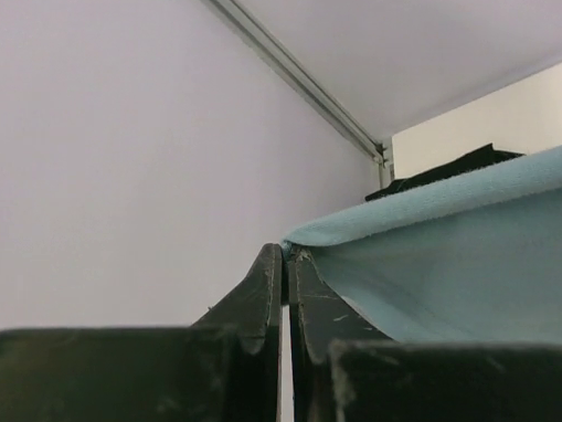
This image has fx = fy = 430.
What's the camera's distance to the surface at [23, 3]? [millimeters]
401 millimeters
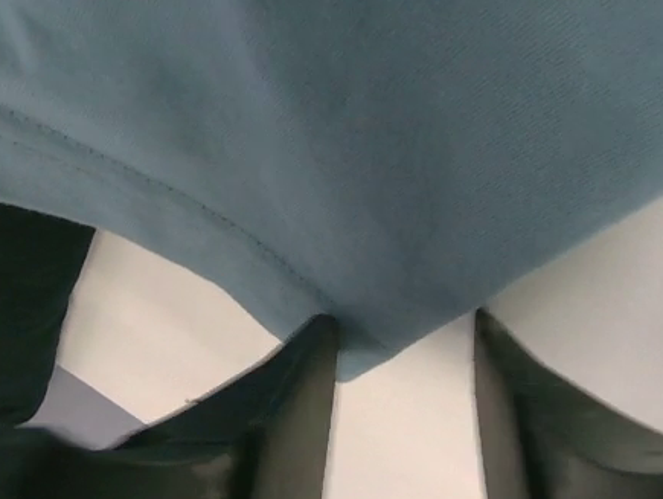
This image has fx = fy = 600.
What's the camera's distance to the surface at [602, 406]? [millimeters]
84 millimeters
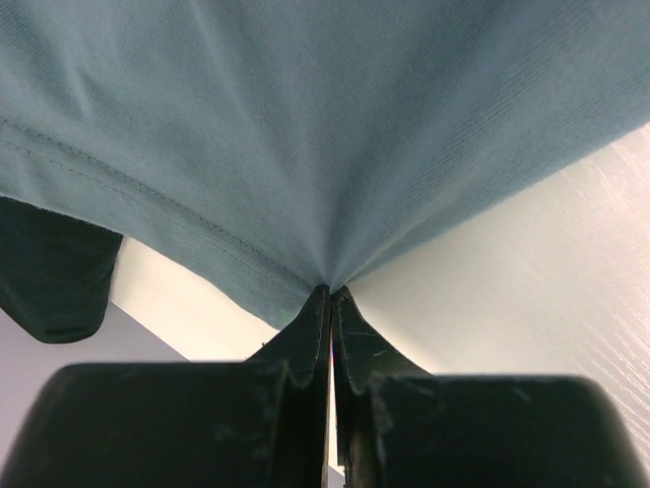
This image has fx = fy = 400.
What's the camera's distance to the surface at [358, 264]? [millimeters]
130 millimeters
